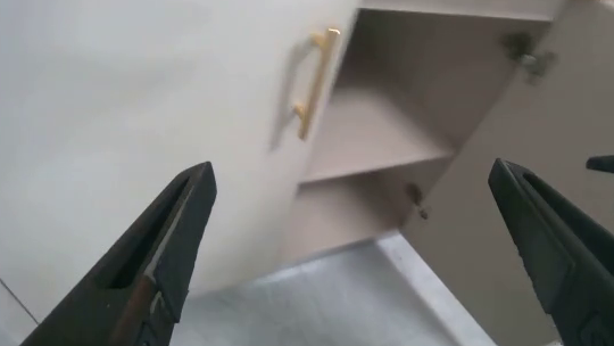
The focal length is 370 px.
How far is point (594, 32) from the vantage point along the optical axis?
0.516 m

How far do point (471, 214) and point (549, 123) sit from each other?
24.3cm

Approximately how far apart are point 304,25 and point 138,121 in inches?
7.25

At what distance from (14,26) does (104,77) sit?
65mm

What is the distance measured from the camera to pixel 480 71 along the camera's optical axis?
2.249 ft

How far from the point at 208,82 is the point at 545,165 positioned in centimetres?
55.8

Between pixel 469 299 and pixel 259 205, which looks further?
pixel 469 299

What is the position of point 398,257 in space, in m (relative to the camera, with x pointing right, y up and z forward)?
(0.256, -0.237, 1.012)

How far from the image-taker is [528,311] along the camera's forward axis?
0.686 metres

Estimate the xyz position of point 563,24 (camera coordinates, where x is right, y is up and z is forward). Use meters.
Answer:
(0.390, 0.226, 0.546)

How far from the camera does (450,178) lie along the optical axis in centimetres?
77.8

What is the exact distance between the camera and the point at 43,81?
0.300 m

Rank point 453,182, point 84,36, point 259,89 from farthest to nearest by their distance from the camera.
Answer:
1. point 453,182
2. point 259,89
3. point 84,36

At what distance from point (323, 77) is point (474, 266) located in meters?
0.594

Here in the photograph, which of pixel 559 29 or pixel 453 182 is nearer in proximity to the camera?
pixel 559 29

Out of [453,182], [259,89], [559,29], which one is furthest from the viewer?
[453,182]

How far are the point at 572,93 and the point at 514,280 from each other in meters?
0.367

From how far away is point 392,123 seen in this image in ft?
2.563

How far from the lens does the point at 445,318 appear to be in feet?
3.060

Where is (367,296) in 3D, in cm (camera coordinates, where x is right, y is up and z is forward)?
(15.6, -31.5, 92.4)

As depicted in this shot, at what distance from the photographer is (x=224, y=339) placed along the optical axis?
0.796m

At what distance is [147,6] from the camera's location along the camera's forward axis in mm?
289

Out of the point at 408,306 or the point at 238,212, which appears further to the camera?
the point at 408,306
